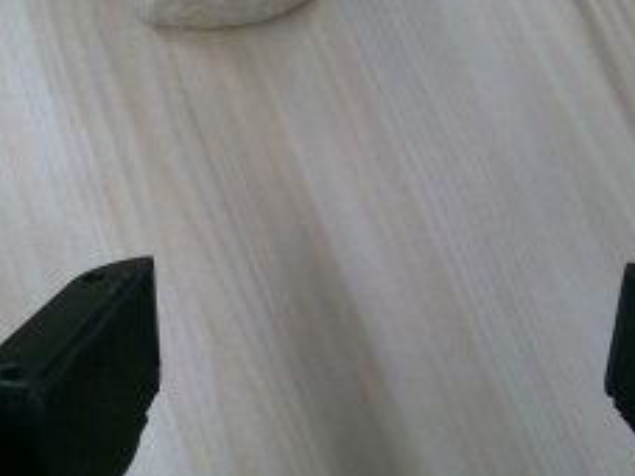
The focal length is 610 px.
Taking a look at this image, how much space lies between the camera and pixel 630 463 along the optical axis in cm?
16.6

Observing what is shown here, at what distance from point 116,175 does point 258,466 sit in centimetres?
9.2

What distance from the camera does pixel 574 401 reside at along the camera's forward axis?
0.169 metres

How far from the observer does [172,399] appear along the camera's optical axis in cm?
16.7

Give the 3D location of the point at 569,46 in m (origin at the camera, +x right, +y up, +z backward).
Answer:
(0.077, 0.059, -0.185)

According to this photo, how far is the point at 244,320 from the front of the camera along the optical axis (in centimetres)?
17.1

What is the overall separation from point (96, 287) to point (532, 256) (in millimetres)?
129

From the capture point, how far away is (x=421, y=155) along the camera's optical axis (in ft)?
0.588

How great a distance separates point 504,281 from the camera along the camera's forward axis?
6.84 inches

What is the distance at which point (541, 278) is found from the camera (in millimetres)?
174

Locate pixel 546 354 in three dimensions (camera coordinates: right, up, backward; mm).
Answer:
(65, -33, -171)

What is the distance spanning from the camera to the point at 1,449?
0.208 ft

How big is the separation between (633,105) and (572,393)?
8.8 centimetres

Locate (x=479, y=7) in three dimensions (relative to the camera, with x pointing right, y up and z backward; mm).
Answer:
(50, 71, -187)

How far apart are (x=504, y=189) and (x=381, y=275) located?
45 millimetres

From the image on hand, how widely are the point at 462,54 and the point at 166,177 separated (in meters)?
0.096

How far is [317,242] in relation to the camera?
17.5 cm

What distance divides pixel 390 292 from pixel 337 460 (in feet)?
0.159
